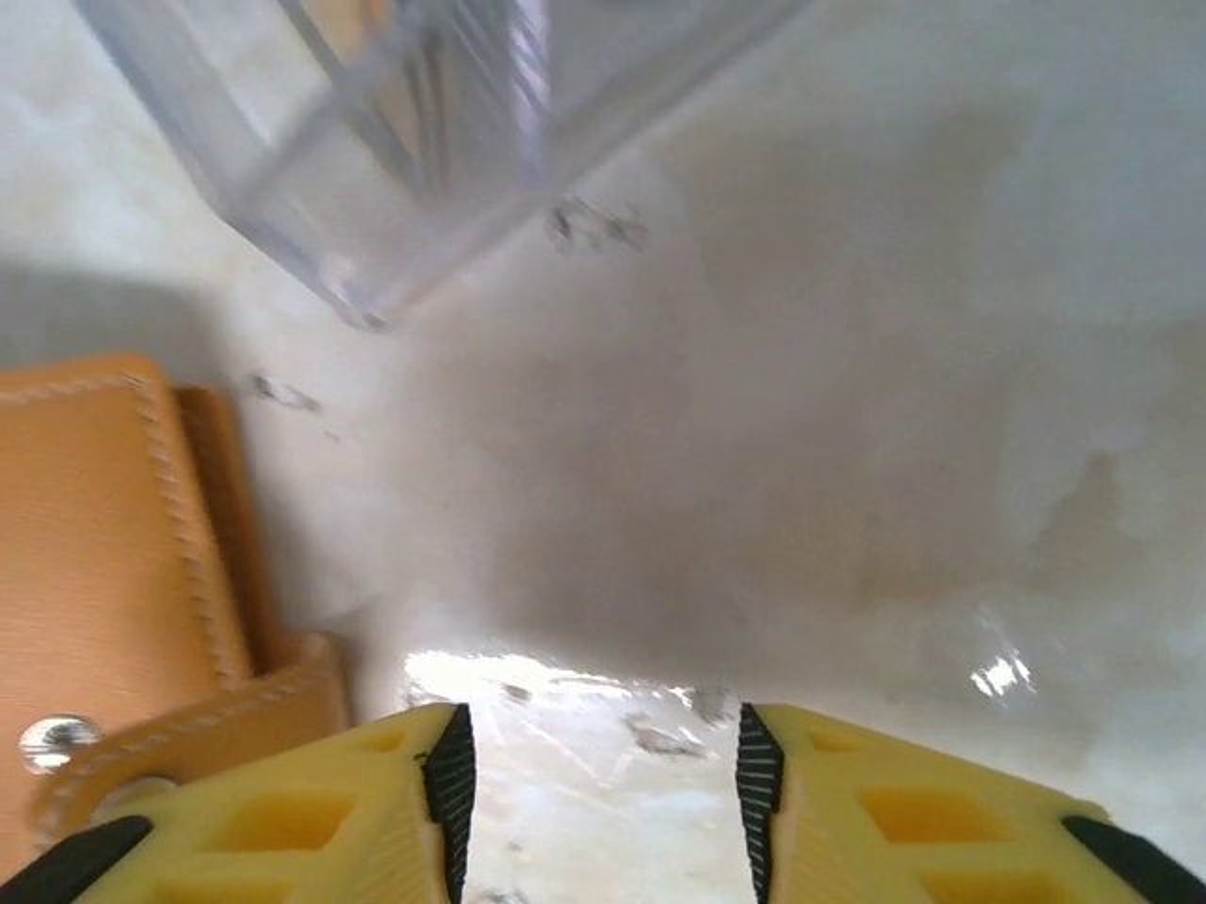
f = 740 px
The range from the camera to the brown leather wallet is 10 cm.
